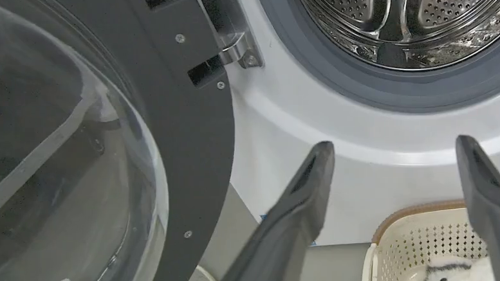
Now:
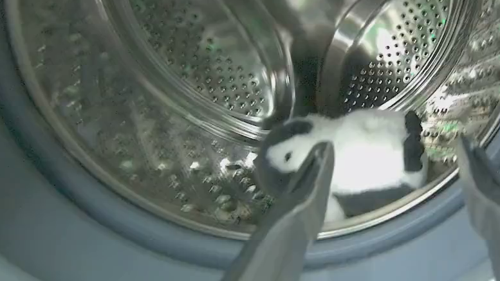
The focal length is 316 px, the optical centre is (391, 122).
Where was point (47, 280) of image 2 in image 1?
[292, 39]
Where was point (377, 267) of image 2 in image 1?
[441, 81]
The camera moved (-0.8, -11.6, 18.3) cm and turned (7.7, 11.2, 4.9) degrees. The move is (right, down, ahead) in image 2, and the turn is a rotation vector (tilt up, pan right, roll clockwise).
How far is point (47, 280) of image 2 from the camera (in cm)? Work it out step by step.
Match in image 1: (292, 39)
Lens distortion: too large to triangulate
Estimated depth ≈ 15.3 cm
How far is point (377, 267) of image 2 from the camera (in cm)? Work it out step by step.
Match in image 1: (441, 81)
Lens distortion: small
With the camera's turn undone = (441, 81) rotated by (-7.7, -11.2, -4.9) degrees = (377, 123)
Disparity in y = 123 - 267 = -144 px
Pixels from centre = 123 - 122 = 1 px
Depth = (focal length × move down - pixels from centre × move ahead) / disparity = (316 × (-11.6) - 1 × 18.3) / (-144) = (-3665.6 - 18.3) / (-144) = -3683.9 / (-144) = 25.6 cm
